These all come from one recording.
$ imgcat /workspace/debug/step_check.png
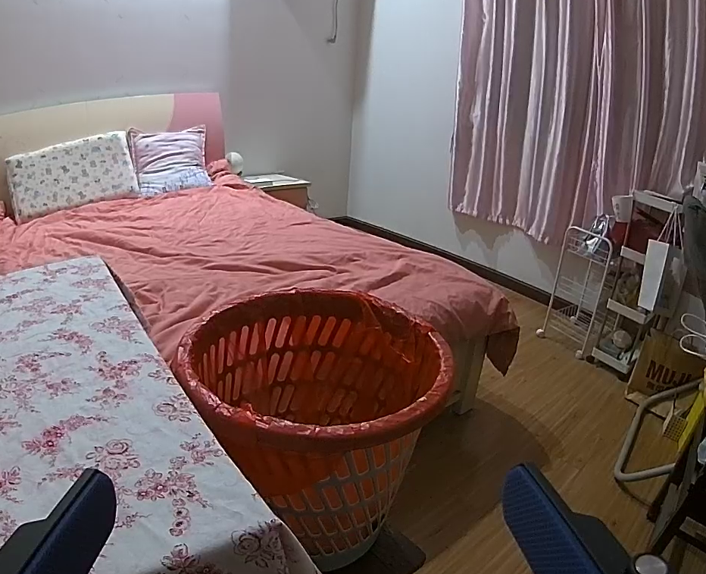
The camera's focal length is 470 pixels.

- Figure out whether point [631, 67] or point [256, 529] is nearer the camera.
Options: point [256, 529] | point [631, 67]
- point [256, 529]
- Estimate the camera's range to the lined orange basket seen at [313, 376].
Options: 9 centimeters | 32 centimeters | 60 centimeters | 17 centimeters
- 60 centimeters
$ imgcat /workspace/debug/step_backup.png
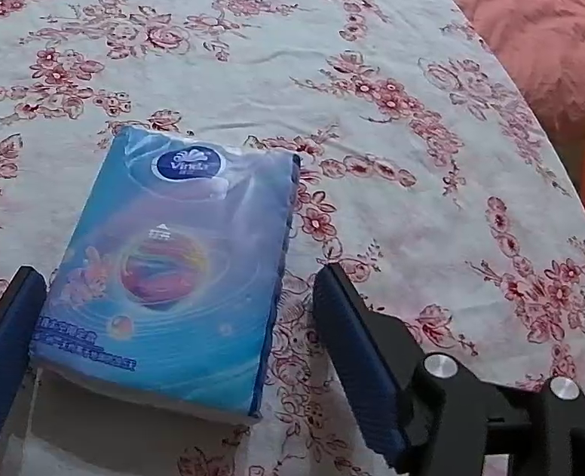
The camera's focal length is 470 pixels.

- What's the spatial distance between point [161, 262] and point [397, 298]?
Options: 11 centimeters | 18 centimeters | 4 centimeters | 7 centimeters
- 7 centimeters
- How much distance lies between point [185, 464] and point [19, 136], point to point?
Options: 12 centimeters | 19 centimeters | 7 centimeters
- 12 centimeters
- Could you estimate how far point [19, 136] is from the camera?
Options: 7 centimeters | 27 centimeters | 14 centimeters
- 14 centimeters
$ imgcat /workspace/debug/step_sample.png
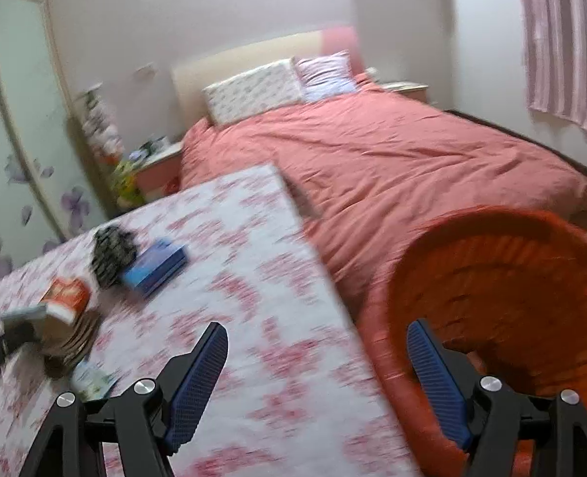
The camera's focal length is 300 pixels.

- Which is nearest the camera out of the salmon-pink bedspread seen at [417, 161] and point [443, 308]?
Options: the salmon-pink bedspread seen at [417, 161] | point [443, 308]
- point [443, 308]
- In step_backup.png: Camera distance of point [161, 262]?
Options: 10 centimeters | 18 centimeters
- 10 centimeters
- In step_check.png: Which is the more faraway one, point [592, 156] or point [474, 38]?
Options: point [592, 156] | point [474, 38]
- point [474, 38]
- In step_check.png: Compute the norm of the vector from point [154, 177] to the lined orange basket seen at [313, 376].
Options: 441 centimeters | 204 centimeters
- 204 centimeters
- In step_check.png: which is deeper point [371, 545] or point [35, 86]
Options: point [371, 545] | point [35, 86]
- point [35, 86]
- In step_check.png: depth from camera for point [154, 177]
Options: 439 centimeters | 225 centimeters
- 225 centimeters
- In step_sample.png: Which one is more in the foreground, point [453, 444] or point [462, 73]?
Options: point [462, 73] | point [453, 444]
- point [453, 444]
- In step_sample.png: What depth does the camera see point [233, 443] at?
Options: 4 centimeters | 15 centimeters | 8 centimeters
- 15 centimeters
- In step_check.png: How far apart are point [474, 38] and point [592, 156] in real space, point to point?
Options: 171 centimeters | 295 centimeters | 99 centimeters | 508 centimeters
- 99 centimeters
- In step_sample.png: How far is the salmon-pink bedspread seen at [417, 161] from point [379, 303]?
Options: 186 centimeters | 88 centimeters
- 88 centimeters
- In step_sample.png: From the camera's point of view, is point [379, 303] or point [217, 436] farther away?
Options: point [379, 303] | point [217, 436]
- point [379, 303]
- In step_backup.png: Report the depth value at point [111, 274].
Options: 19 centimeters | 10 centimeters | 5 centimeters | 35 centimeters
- 10 centimeters
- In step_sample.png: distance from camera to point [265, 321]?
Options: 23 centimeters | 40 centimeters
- 23 centimeters
